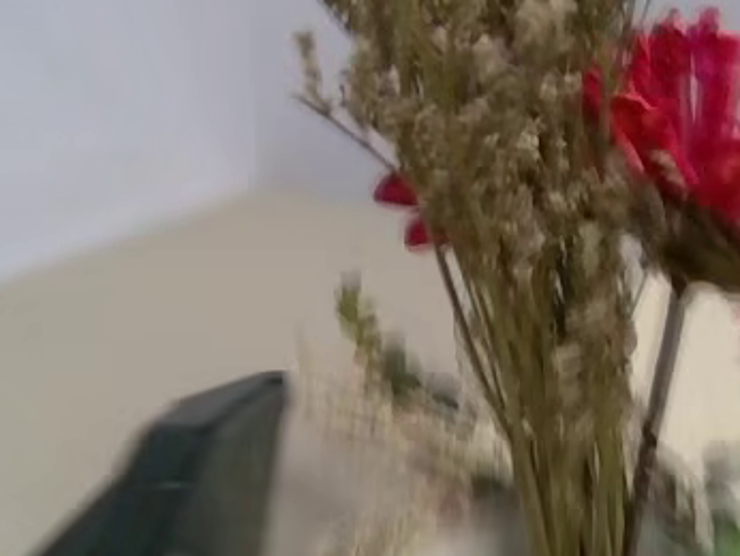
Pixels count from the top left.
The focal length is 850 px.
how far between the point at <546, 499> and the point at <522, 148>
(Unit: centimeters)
Straight line: 5.2 centimeters.
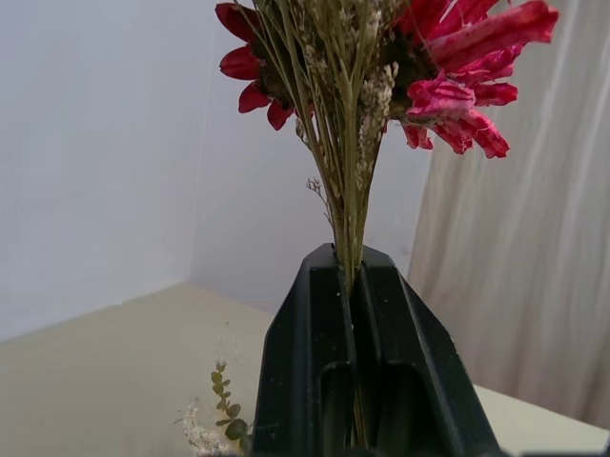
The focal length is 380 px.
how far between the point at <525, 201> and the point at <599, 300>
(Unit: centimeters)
Straight line: 27.7 centimeters.
